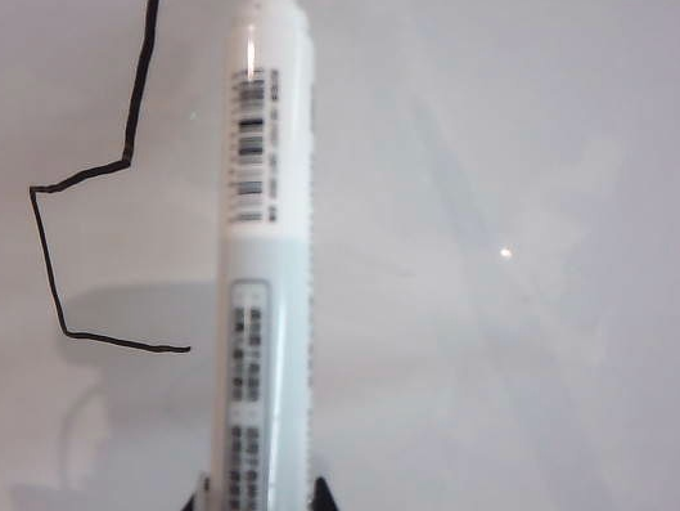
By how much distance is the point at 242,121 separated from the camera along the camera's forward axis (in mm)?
78

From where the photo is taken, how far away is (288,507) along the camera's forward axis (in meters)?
0.077

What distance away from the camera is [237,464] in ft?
0.252

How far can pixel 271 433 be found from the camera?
0.077 meters

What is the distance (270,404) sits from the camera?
0.078 m

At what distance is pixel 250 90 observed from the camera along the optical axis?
7.8 cm

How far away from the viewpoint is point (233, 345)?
0.256 ft

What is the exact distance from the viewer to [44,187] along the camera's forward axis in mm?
176
